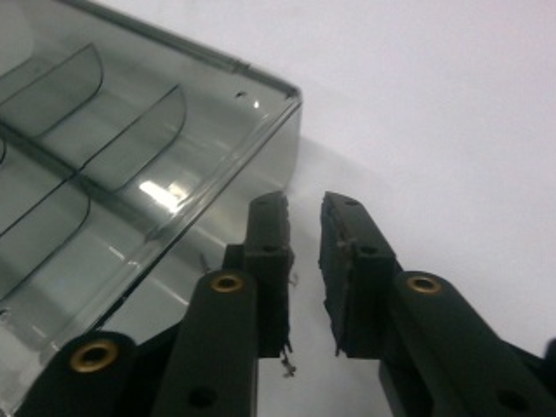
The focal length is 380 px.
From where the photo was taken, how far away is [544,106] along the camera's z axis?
199 millimetres

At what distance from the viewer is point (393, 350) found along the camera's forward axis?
0.074 meters

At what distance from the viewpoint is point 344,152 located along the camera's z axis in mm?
180

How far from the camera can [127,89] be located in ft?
0.644

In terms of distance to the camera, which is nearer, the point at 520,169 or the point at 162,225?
the point at 162,225

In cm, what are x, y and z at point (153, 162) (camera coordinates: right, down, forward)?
(-5.8, -2.1, 17.3)

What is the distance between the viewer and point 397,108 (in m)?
0.197

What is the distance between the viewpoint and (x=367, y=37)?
0.232 metres

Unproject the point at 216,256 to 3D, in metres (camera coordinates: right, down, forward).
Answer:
(-0.024, 0.019, 0.146)

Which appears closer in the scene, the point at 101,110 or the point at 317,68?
the point at 101,110

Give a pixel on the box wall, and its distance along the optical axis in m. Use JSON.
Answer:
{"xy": [266, 152], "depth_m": 0.129}

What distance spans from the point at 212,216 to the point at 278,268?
0.282 ft

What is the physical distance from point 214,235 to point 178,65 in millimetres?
73

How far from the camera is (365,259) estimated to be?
0.249 feet

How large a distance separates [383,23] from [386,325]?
220 millimetres

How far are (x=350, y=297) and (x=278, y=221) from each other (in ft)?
0.081

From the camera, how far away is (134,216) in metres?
0.156
